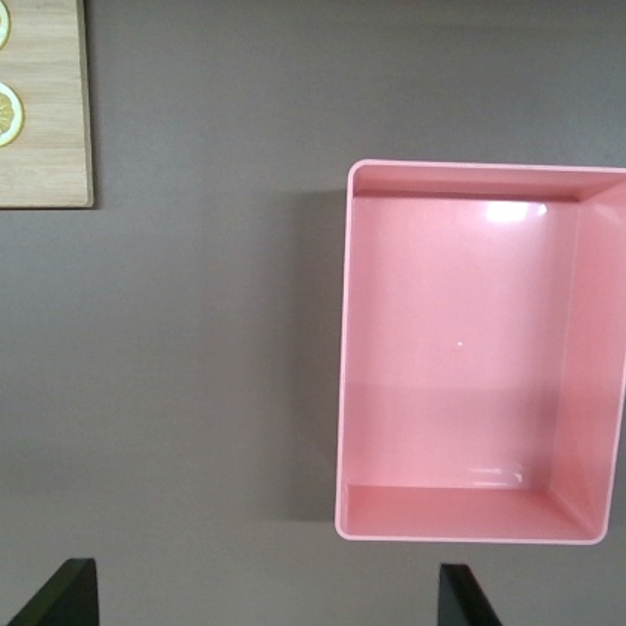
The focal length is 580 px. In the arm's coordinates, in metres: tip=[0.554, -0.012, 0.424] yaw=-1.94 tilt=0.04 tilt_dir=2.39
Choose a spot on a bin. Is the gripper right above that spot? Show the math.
Bin: at (487, 518)
Going straight down, the gripper lands at: (302, 357)
Gap right in the picture ≈ 0.174 m
Gap up in the picture ≈ -0.147 m
Picture right, in the arm's axes = (cos(yaw), sin(yaw)) = (cos(-1.94), sin(-1.94)) = (-0.361, -0.933)
Picture up, in the arm's axes = (-sin(yaw), cos(yaw)) = (0.933, -0.361)
Move = gap right × picture right + gap up × picture up = 0.174 × (-0.361, -0.933) + (-0.147) × (0.933, -0.361) = (-0.200, -0.109) m
New position = tip + move = (0.554, -0.012) + (-0.200, -0.109) = (0.354, -0.121) m
Distance to move = √((-0.200)² + (-0.109)²) = 0.228 m
Lined up (within 0.02 m)? 0.228 ≥ 0.02, so no
